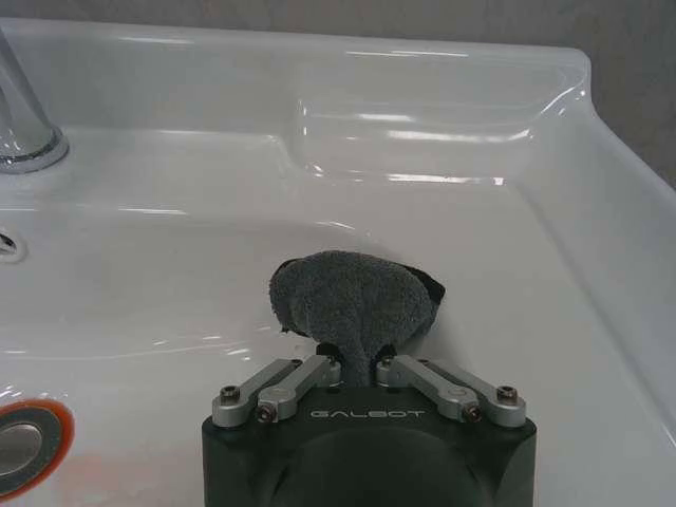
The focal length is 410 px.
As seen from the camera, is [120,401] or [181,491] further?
[120,401]

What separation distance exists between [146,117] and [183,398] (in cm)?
21.0

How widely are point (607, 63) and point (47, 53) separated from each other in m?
0.420

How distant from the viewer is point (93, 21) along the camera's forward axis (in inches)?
11.35

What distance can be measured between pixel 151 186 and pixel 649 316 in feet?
1.033

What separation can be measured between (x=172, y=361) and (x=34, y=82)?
0.221 metres

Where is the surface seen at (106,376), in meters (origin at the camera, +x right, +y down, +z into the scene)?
(-0.165, 0.089, 0.300)

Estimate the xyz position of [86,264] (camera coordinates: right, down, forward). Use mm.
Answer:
(-164, 6, 274)

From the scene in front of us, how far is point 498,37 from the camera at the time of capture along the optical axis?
30.9 cm

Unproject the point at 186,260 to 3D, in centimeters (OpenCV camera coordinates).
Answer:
(-9.7, 0.4, 27.7)

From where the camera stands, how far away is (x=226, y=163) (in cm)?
30.2

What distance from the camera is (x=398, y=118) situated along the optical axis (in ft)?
0.994

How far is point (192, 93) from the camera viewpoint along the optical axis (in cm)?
29.9

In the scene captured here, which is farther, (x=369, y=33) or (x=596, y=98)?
(x=596, y=98)

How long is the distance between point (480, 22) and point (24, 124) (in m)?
0.323

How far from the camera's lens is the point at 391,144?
0.994ft

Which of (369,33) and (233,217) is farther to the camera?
(369,33)

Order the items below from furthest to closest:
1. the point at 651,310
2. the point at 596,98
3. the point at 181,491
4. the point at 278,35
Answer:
the point at 596,98
the point at 278,35
the point at 181,491
the point at 651,310

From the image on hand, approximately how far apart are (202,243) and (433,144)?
0.603 feet

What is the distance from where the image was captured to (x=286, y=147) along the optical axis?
12.45 inches

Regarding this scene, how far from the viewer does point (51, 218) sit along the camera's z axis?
0.258 meters

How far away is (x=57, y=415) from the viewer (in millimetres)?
288

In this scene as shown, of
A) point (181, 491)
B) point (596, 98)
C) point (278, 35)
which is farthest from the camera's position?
point (596, 98)
